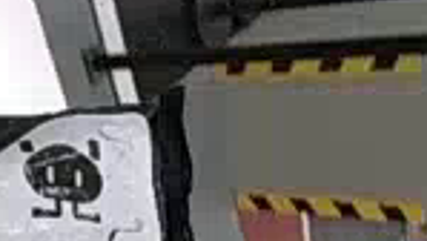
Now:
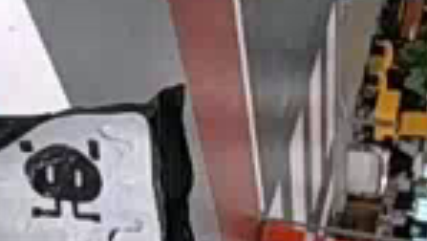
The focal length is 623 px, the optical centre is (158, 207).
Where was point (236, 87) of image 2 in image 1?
out of view
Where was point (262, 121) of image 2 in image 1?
out of view
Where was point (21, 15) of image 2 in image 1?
out of view
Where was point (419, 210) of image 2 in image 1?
out of view
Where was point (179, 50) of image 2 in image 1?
out of view
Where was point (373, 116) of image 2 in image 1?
out of view
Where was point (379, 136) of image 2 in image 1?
out of view
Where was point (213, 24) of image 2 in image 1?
out of view
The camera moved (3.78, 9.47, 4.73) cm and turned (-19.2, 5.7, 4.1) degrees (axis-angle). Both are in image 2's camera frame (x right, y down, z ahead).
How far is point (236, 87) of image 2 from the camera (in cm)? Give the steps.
In image 1: out of view, so can't triangulate
Estimated depth ≈ 399.1 cm
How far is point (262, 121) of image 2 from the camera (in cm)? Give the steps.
In image 1: out of view, so can't triangulate
Estimated depth ≈ 469.1 cm
